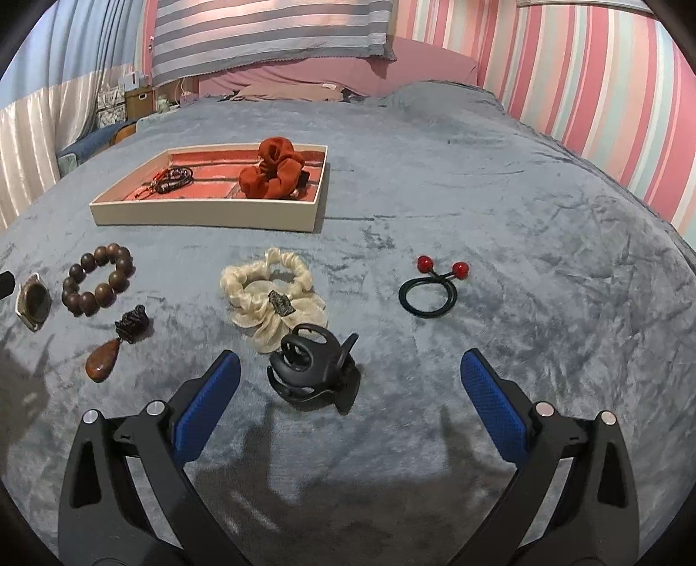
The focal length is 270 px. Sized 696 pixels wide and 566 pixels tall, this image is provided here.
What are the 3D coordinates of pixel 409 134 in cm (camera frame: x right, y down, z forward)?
(20.1, -46.4, 77.3)

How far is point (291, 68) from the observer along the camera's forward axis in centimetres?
135.6

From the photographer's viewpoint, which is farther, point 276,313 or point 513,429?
point 276,313

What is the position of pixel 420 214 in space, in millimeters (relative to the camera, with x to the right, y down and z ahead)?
(97, -83, 343)

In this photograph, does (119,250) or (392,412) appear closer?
(392,412)

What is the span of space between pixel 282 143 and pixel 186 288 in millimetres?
219

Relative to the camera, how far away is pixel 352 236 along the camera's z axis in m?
0.287

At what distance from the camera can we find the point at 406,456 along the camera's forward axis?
12.9 cm

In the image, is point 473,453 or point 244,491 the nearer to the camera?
point 244,491

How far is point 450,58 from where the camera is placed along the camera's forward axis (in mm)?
1336

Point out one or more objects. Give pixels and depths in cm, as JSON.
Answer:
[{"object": "cream scrunchie", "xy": [272, 296], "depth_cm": 19.4}]

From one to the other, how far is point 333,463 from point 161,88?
2.436m

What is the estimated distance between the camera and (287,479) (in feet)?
0.368

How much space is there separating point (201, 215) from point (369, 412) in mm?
253

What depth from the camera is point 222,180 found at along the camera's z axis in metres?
0.367

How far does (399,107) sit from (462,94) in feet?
1.412

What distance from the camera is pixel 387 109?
1.248 metres

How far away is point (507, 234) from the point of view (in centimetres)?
31.6
